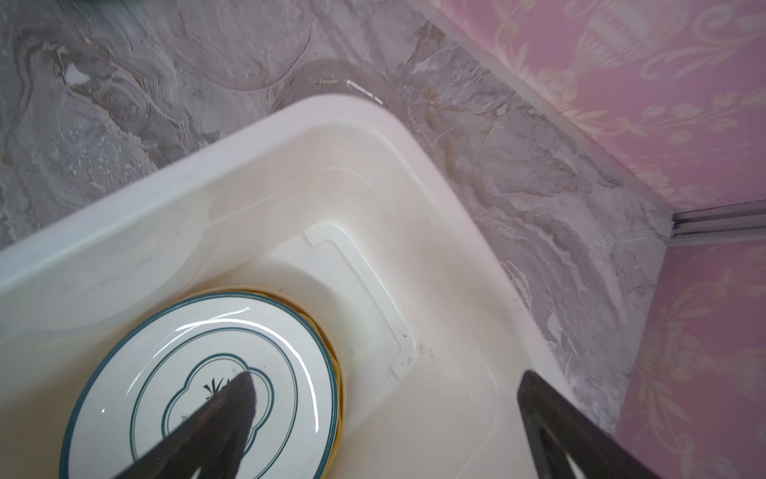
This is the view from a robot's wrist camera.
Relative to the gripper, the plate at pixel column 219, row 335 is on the left.
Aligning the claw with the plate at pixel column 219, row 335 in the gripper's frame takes 12.9 cm to the left and 7.1 cm down.
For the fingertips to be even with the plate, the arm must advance 9.1 cm.
